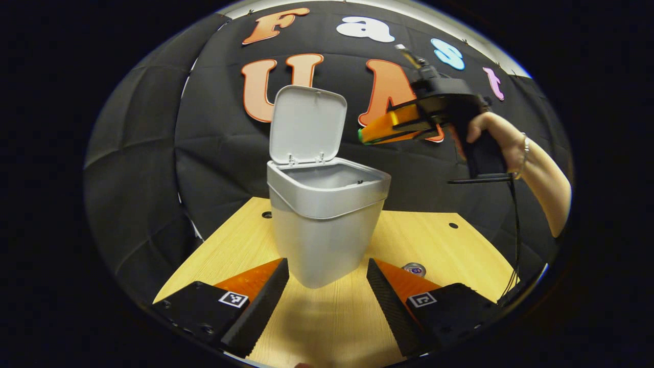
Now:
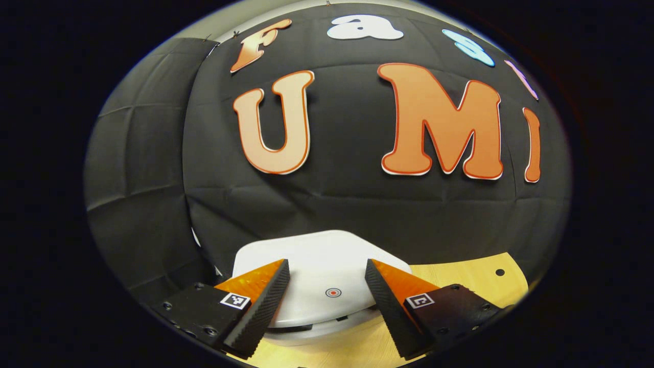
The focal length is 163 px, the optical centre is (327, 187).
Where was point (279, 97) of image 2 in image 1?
[291, 68]
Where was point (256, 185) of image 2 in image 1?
[250, 133]
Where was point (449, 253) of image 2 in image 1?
[403, 200]
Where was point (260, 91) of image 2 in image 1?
[274, 61]
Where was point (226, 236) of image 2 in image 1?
[209, 189]
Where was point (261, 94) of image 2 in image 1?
[274, 63]
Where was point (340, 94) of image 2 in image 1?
[336, 73]
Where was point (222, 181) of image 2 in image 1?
[218, 131]
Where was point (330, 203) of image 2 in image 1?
hidden
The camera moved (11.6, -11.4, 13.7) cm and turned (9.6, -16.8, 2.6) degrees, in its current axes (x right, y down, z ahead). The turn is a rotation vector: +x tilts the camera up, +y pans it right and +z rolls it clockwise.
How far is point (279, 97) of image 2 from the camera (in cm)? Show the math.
Match in image 1: (291, 68)
Lens distortion: too large to triangulate
Depth ≈ 38.2 cm
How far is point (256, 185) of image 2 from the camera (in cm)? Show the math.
Match in image 1: (250, 133)
Lens distortion: too large to triangulate
Depth ≈ 51.4 cm
